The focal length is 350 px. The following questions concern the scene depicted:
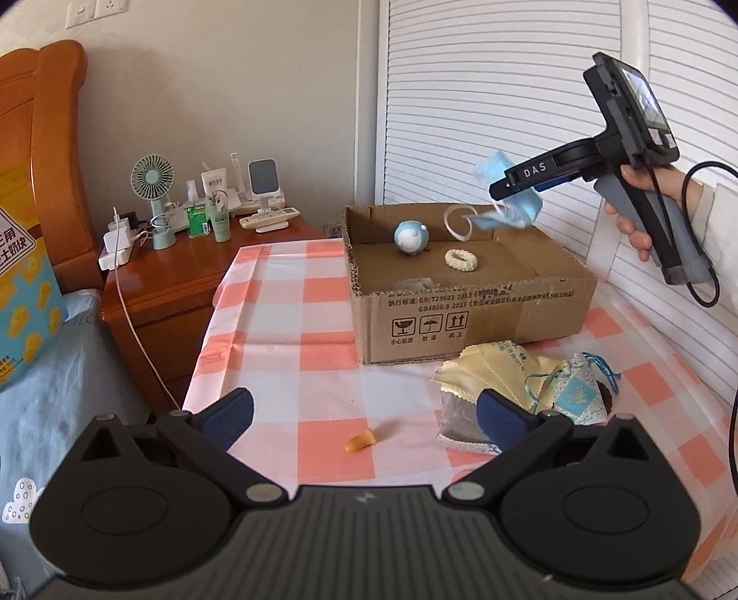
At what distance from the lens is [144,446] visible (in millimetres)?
74

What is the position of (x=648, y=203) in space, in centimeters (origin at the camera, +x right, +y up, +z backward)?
(20.9, 7.8, -18.2)

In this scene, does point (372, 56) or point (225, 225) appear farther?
point (372, 56)

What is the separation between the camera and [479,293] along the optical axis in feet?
0.91

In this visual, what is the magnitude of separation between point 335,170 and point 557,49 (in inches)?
29.32

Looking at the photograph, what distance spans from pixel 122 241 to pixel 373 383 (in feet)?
2.05

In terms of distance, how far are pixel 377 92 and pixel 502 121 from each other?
484mm

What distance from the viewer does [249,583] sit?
0.115 feet

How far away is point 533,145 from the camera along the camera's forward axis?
556 millimetres

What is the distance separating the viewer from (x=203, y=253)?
2.055 feet

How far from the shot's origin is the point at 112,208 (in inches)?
27.56

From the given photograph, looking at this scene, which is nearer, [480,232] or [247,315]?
[247,315]

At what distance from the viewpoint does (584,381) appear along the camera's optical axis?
241 millimetres

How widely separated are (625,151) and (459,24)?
0.67 meters

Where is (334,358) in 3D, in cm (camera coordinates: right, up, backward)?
(-2.9, -4.6, -31.7)

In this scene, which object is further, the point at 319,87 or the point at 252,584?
the point at 319,87

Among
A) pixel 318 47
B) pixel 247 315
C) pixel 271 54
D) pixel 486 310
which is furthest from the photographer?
pixel 318 47

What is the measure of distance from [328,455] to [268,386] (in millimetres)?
86

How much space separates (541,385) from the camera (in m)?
0.26

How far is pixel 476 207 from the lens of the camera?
49.2 centimetres

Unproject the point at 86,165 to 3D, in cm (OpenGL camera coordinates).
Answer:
(-70.9, 36.2, -59.8)

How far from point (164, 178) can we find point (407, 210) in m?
0.52

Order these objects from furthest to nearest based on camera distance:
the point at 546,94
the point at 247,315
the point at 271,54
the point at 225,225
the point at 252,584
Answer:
the point at 271,54, the point at 225,225, the point at 546,94, the point at 247,315, the point at 252,584
